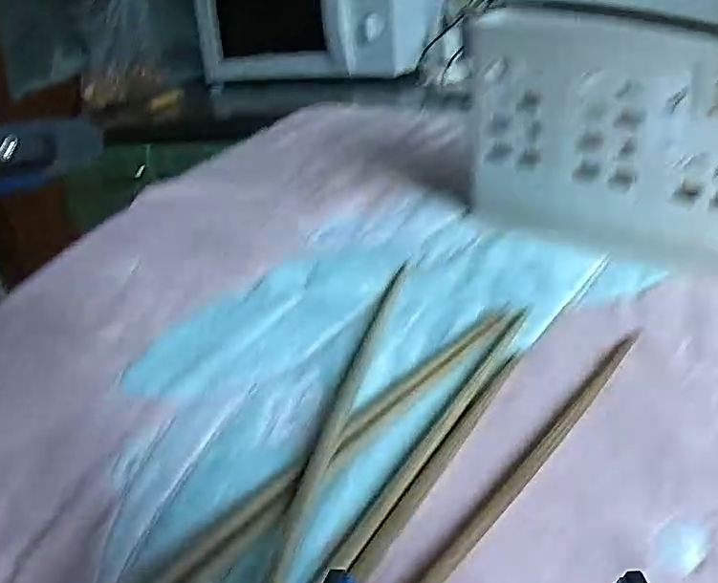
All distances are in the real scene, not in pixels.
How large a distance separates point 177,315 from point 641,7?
0.99 m

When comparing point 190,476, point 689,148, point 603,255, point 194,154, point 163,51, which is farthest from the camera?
point 163,51

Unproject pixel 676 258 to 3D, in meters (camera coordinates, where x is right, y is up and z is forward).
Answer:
(0.191, 0.028, 0.325)

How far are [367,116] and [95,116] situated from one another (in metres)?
0.79

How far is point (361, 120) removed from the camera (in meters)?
0.66

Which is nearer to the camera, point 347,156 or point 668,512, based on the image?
point 668,512

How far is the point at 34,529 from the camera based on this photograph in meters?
0.23

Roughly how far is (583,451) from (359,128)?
48.2 cm

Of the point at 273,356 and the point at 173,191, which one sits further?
the point at 173,191

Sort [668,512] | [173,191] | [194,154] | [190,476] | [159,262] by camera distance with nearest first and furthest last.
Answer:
[668,512] → [190,476] → [159,262] → [173,191] → [194,154]

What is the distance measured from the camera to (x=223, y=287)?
0.38 m

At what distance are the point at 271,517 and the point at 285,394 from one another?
2.99 inches

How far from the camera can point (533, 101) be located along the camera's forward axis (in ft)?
1.11

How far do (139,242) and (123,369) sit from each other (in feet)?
0.57

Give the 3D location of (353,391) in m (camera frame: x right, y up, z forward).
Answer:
(-0.003, -0.045, 0.264)

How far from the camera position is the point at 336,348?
303 mm

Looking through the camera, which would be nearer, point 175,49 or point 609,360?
point 609,360

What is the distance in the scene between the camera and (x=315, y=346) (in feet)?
1.01

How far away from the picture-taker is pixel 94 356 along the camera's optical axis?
33.6cm

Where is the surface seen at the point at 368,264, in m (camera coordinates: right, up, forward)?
(0.006, 0.017, 0.370)

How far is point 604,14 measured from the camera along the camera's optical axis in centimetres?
96.4

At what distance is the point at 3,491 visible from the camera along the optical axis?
25.4 cm

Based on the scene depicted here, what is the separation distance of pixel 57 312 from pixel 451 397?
0.30m
